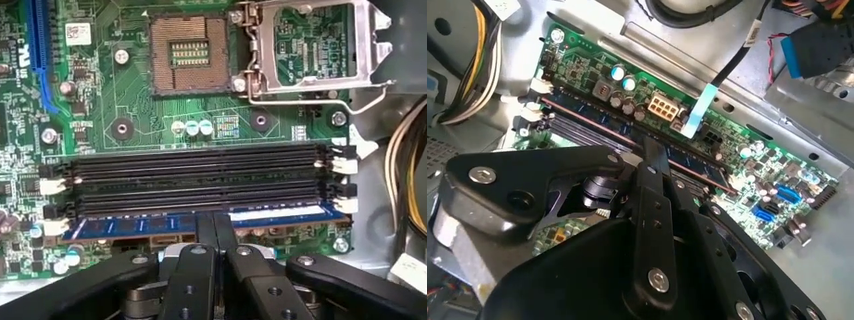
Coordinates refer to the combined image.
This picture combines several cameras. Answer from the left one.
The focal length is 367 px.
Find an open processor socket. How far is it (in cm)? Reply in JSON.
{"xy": [182, 52], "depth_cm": 19.4}
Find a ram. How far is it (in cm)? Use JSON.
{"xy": [141, 225], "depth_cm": 18.2}
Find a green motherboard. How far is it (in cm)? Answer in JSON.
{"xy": [113, 96], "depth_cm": 19.5}
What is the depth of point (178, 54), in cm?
19.4
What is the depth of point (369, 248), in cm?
22.0
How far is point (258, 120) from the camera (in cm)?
20.0
